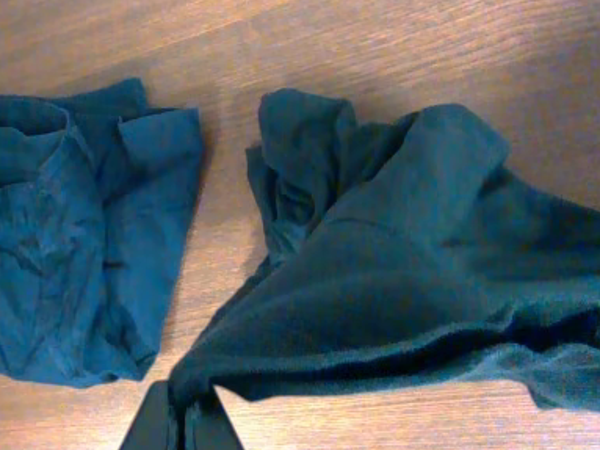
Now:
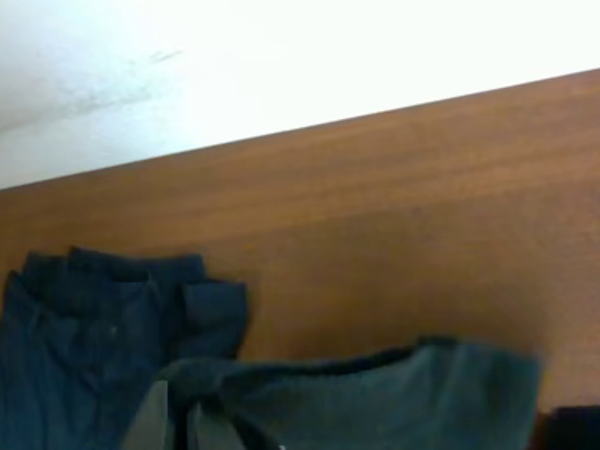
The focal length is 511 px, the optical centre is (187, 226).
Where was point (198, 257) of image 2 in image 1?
[135, 81]
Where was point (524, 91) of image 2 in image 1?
out of view
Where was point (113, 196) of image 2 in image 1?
[23, 15]
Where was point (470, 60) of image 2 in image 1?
out of view
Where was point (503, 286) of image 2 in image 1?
[557, 55]
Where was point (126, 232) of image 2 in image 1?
[46, 61]
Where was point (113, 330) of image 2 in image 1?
[39, 194]
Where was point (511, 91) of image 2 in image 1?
out of view
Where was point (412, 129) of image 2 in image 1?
out of view
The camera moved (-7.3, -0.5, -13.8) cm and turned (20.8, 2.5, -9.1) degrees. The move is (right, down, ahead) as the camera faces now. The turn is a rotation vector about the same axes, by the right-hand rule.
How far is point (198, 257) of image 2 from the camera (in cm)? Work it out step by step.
Same point in image 1: (135, 81)
Lens distortion: small
Without the rotation = (135, 81) rotated by (-20.8, -2.5, 9.1) degrees = (123, 261)
Parallax in x = 123 − 198 = -75 px
Pixels from centre = 123 − 187 = -64 px
Depth = (focal length × move right − pixels from centre × move ahead) / parallax = (511 × (-7.3) − (-64) × (-13.8)) / (-75) = (-3730.3 − 883.2) / (-75) = -4613.5 / (-75) = 61.5 cm
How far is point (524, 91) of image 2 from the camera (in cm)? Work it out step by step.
Same point in image 1: out of view, so can't triangulate
Depth ≈ 62.0 cm
